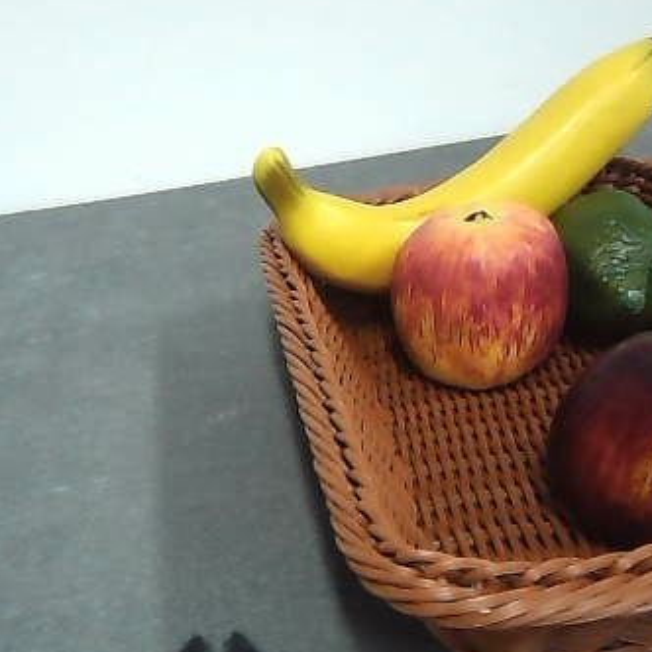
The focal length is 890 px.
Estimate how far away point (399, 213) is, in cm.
40.1
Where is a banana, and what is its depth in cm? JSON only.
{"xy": [564, 142], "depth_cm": 39.7}
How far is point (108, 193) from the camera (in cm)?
70.8
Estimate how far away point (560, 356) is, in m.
0.390
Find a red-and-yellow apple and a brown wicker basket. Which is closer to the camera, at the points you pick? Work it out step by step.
Red-and-yellow apple: pixel (482, 270), depth ≈ 34.0 cm
Brown wicker basket: pixel (446, 525), depth ≈ 30.8 cm
Depths: 30.8 < 34.0
Closer: brown wicker basket
